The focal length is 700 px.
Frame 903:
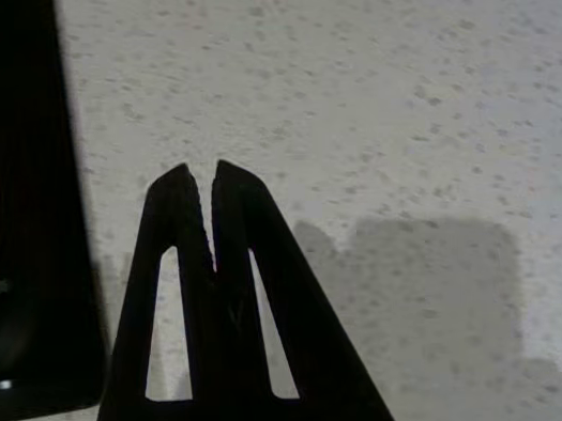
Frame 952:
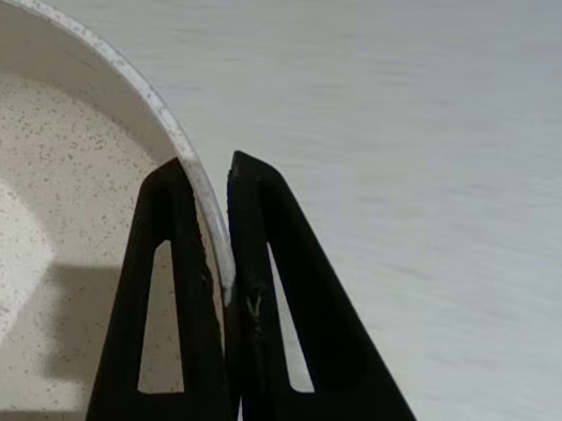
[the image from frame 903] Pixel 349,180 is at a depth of 10 in.
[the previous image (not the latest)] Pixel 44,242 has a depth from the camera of 9 in.
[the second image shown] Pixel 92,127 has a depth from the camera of 6 in.
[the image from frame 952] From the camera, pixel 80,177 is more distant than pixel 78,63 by 1 in.
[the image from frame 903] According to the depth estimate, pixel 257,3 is 11 in from the camera.
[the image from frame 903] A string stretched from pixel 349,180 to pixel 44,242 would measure 4 in.
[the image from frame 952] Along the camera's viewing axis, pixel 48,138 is 7 in out.
